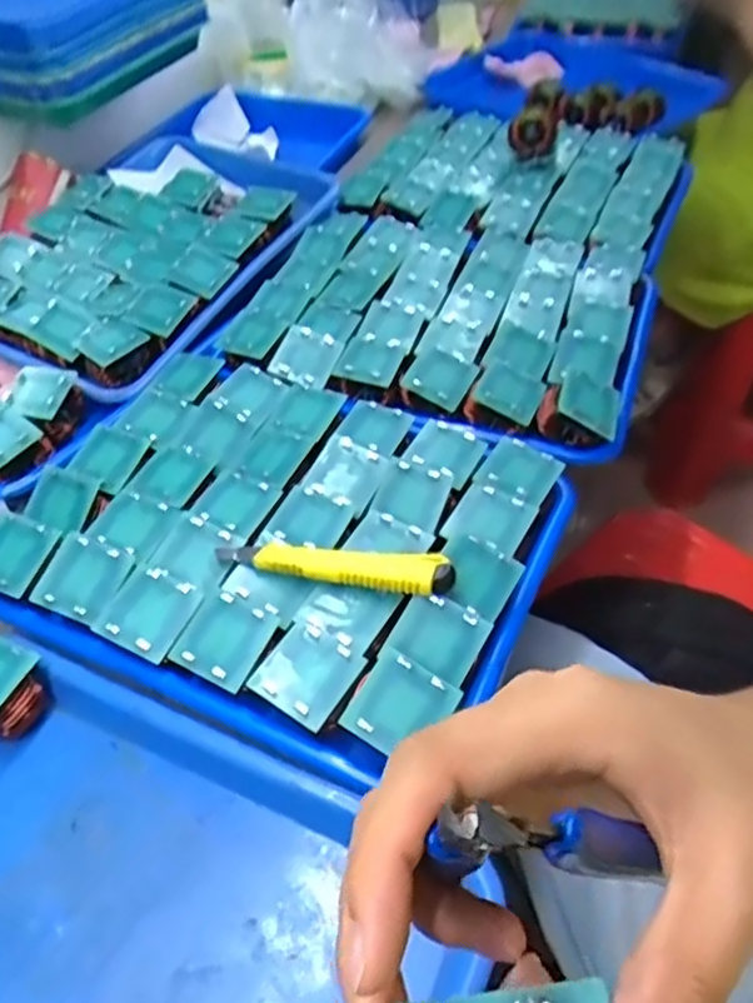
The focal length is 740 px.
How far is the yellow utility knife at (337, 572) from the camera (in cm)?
41.4
